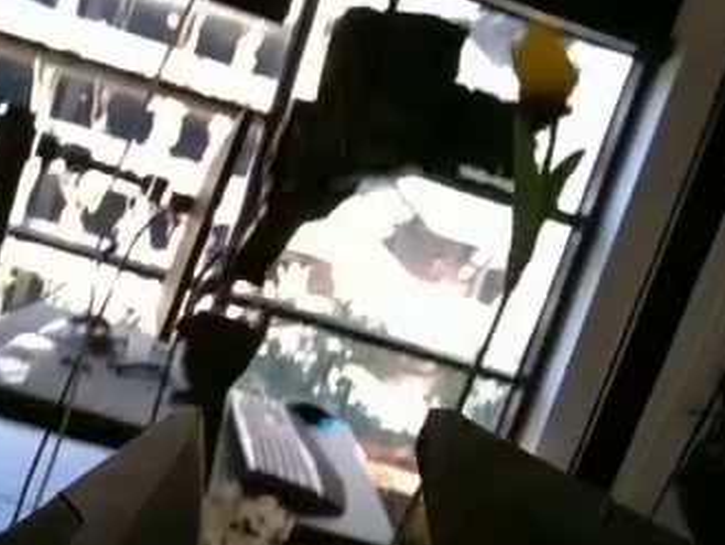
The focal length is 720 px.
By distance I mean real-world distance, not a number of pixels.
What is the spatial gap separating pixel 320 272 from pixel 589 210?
1328mm

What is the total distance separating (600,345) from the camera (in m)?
3.46

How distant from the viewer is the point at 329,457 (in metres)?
1.39

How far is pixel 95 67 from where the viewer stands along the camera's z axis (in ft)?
10.66

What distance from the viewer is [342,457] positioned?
4.732 ft

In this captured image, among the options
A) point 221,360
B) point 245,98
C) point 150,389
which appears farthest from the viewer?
point 245,98

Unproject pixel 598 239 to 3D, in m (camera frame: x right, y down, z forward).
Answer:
(1.078, -0.148, 3.538)

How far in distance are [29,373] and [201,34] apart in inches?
101.67

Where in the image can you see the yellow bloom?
(545, 62)

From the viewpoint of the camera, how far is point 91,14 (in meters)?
3.20

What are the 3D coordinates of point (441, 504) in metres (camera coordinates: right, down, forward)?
(0.010, 0.031, 0.096)

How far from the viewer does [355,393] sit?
3667 mm

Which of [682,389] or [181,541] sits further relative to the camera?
[682,389]

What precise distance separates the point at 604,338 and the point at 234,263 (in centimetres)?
299.9

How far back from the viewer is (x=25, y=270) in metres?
3.22

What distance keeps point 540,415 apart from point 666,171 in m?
1.24

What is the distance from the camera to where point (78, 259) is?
10.670ft

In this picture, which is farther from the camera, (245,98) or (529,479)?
(245,98)
